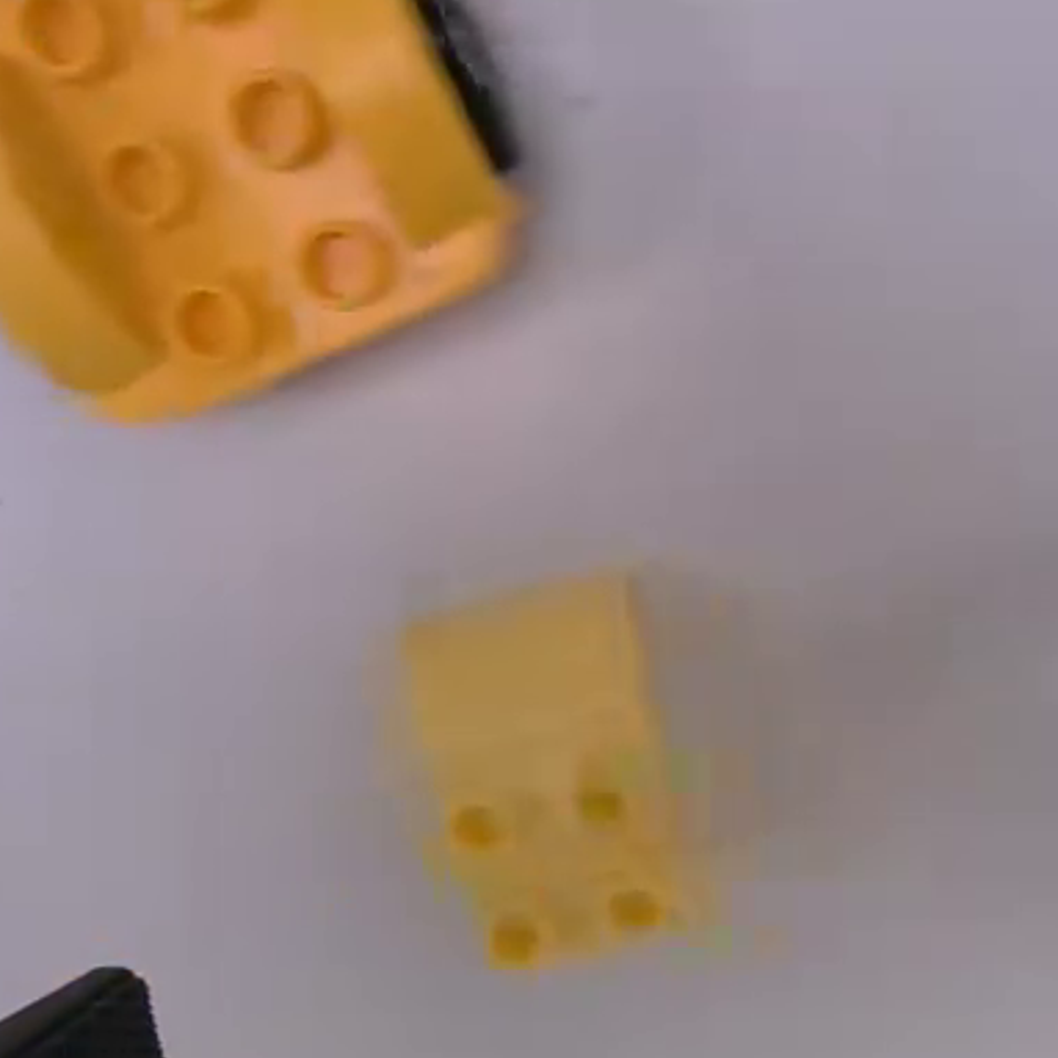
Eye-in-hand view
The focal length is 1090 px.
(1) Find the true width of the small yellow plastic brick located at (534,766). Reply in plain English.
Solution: The width across the small yellow plastic brick located at (534,766) works out to 31mm.
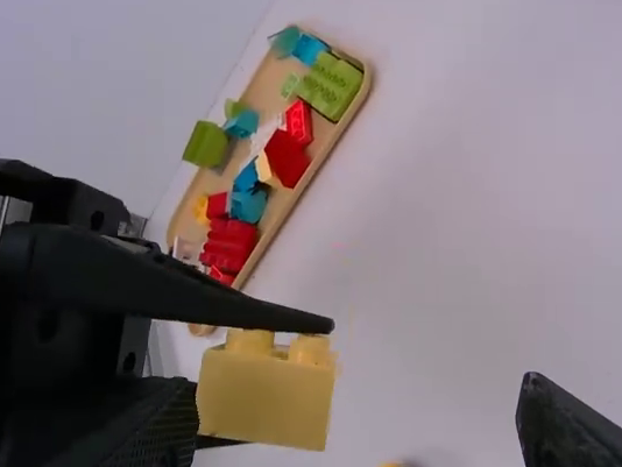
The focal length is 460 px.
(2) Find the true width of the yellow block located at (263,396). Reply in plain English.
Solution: The width across the yellow block located at (263,396) works out to 33mm.
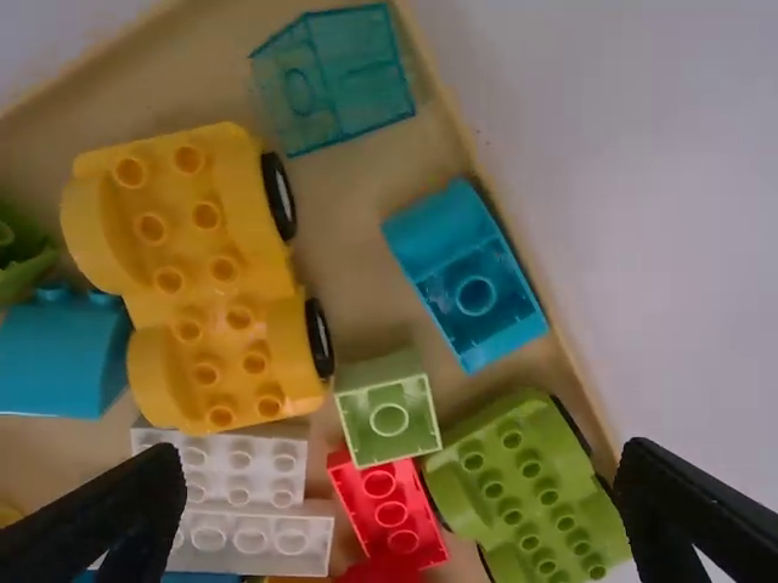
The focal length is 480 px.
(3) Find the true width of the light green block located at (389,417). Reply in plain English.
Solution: The width across the light green block located at (389,417) works out to 32mm.
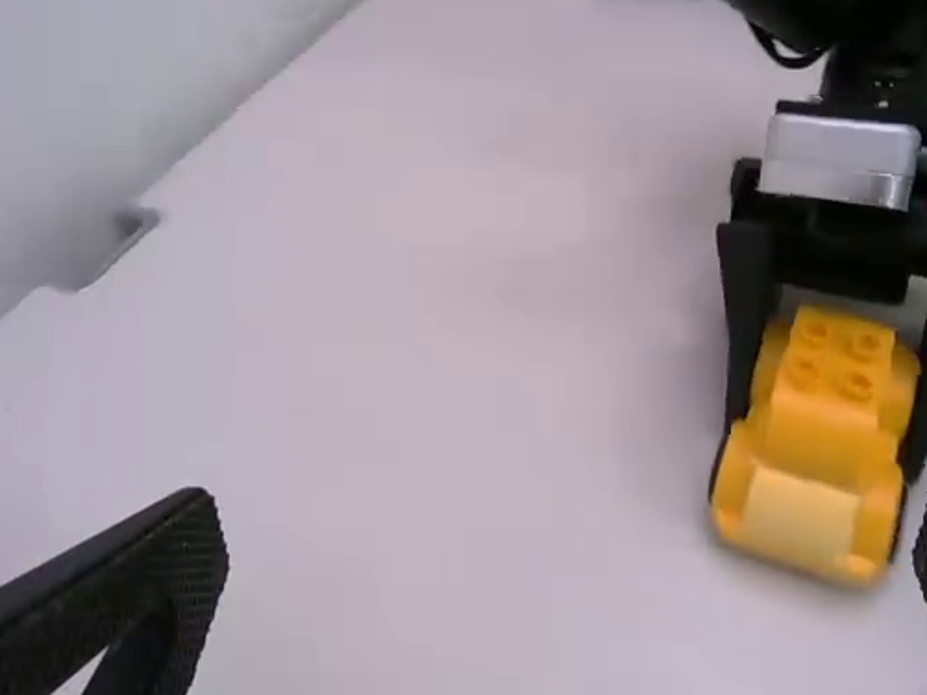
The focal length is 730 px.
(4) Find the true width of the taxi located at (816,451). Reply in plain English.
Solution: The width across the taxi located at (816,451) works out to 51mm.
